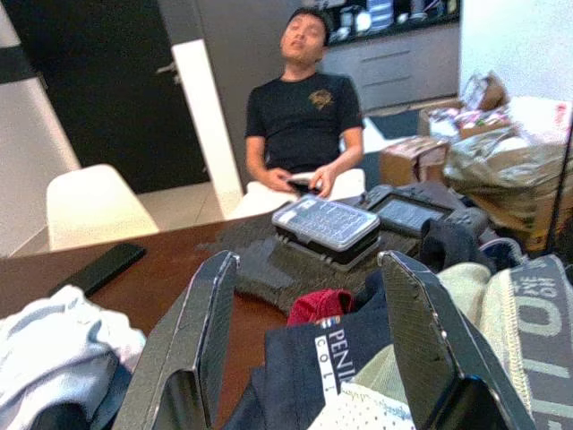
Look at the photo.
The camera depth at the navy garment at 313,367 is 23.6cm.
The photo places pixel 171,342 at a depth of 7.2cm.
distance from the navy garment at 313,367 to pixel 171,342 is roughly 18.4cm
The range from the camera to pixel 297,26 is 122.9cm.
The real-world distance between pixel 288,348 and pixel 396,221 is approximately 37.4cm.
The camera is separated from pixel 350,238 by 50.2cm.
